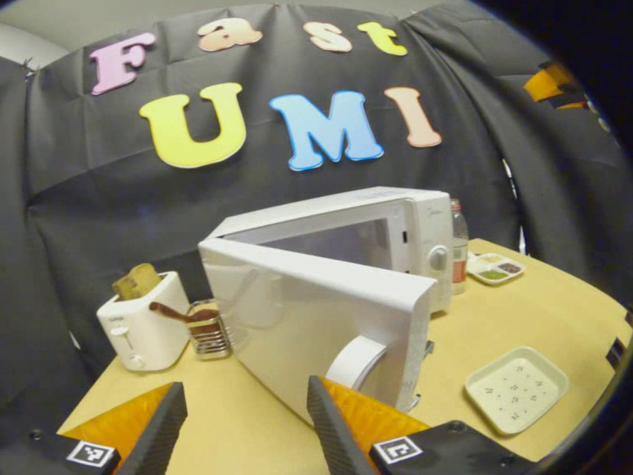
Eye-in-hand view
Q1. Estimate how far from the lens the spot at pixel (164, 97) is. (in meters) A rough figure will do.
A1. I'd estimate 0.70 m.

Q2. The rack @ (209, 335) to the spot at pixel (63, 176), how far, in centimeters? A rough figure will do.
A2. My estimate is 77 cm.

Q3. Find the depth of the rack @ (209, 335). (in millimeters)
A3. I'd say 459 mm.

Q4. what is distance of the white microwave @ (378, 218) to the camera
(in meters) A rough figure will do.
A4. The camera is 0.46 m from the white microwave @ (378, 218).

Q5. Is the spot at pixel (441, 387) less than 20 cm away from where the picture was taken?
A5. No.

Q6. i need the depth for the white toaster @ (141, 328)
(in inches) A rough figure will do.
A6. About 15 in.

